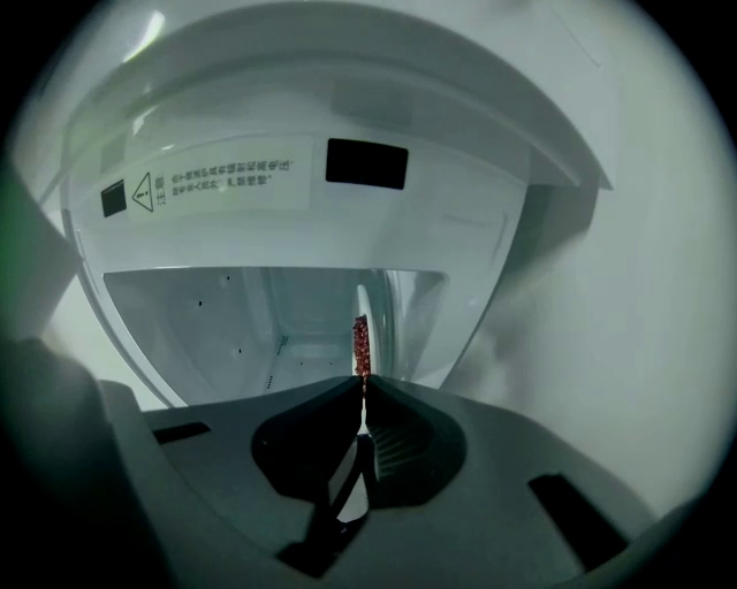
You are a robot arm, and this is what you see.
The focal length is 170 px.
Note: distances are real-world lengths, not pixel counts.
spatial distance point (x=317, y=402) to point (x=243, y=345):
24cm
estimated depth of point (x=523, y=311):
6cm
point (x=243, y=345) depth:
23cm
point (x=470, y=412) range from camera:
6cm
